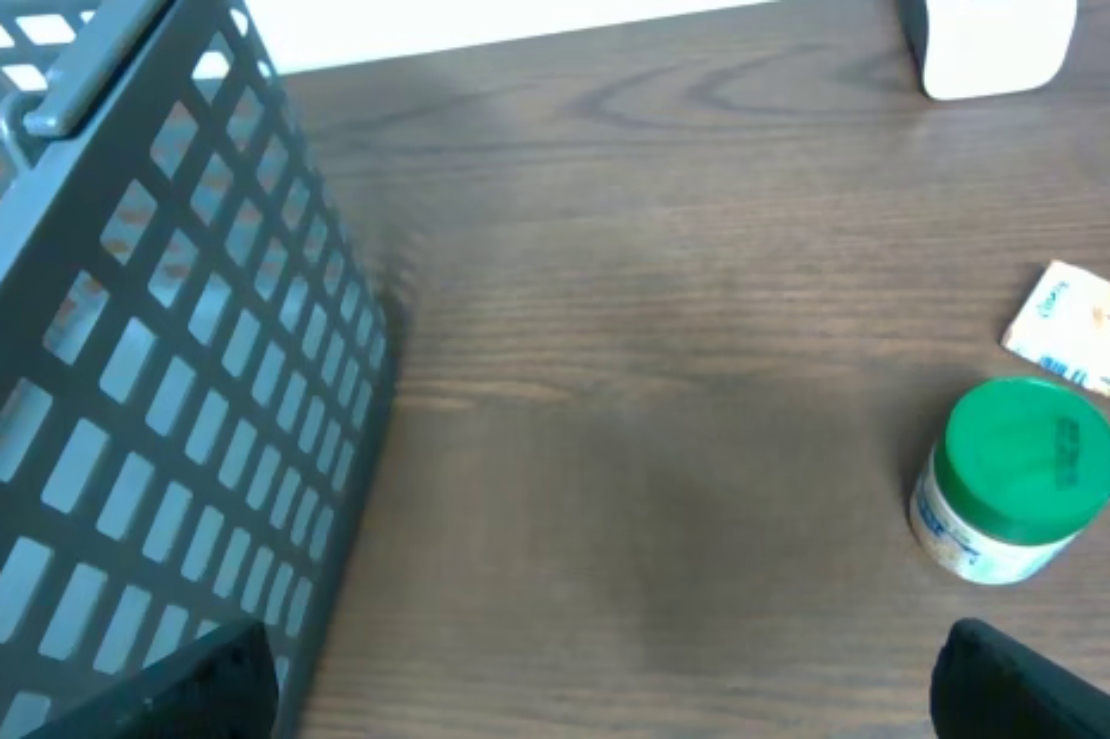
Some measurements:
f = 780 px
Seen from the camera, the green-lidded jar located at (x=1018, y=480) lies at a depth of 12.0in.
The maximum extent of the green-lidded jar located at (x=1018, y=480) is roughly 3.8in.
